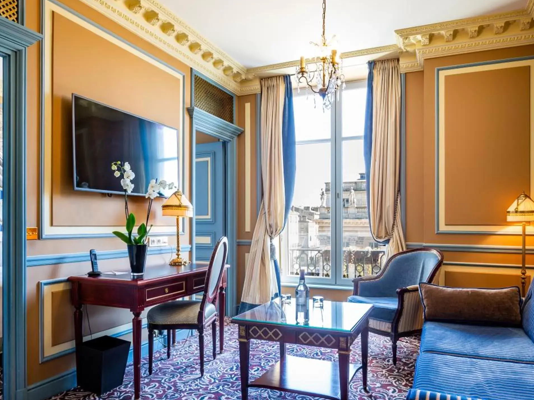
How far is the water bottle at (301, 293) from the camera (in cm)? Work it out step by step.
Edge pixels: (302, 269), (301, 311)
True span ≈ 30.0 cm
Span in the image = √((302 - 301)² + (311 - 269)²) = 42 px
Focal length ≈ 390 px
Depth = focal length × true span / span in the image = 390 × 30.0 / 42 = 278.6 cm
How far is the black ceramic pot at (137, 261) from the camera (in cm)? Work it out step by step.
Edge pixels: (137, 244), (139, 278)
True span ≈ 24.5 cm
Span in the image = √((139 - 137)² + (278 - 244)²) = 34 px
Depth = focal length × true span / span in the image = 390 × 24.5 / 34 = 281.0 cm
